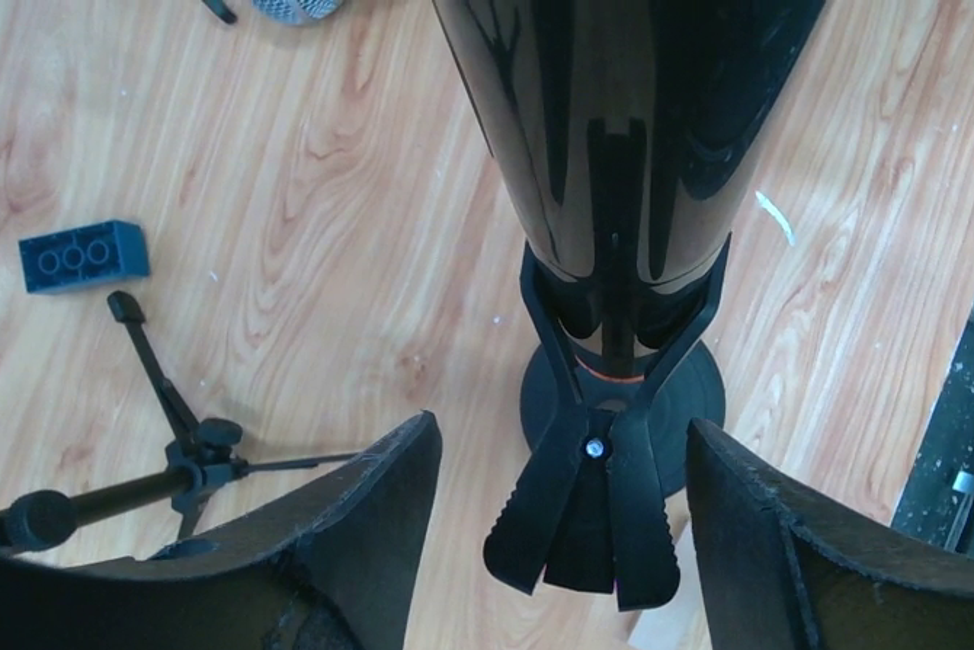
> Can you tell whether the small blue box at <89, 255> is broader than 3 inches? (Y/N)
N
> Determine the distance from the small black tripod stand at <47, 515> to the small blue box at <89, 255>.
7.7 inches
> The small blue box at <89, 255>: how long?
2.8 inches
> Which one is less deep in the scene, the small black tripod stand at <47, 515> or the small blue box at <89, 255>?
The small black tripod stand
